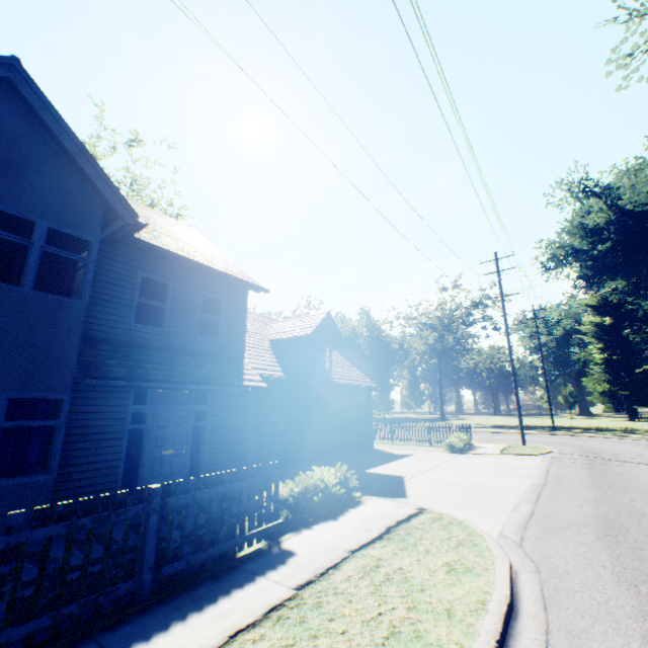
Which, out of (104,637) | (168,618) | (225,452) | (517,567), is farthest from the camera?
(225,452)

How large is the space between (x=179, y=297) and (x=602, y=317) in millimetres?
68697

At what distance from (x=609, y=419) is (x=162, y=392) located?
6904cm

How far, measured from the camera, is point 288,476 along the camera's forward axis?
11.0 meters

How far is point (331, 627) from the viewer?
10.8 ft

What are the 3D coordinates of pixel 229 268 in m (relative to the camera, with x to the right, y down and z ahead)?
(-3.68, -2.15, 12.60)

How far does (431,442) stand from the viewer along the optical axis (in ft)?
65.2

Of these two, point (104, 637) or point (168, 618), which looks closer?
point (104, 637)

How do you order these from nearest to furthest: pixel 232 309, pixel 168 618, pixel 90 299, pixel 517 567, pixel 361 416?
pixel 168 618 < pixel 517 567 < pixel 90 299 < pixel 232 309 < pixel 361 416

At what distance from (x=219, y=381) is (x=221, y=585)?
19.8ft

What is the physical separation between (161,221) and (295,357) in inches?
335

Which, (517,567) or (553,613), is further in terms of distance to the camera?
(517,567)

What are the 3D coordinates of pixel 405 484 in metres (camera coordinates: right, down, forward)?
(2.45, 4.82, 9.73)

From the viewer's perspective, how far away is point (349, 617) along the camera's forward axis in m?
3.45

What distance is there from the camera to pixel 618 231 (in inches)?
1485

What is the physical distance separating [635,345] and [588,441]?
43.5m

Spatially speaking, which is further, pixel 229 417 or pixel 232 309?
pixel 232 309

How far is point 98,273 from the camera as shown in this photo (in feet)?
27.8

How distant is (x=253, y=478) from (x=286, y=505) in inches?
53.4

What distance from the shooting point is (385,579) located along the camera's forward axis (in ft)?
13.8

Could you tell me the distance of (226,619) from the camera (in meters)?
3.44

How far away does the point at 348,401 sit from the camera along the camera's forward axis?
1755 cm

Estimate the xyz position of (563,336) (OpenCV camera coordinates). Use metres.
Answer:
(54.32, 2.87, 73.50)
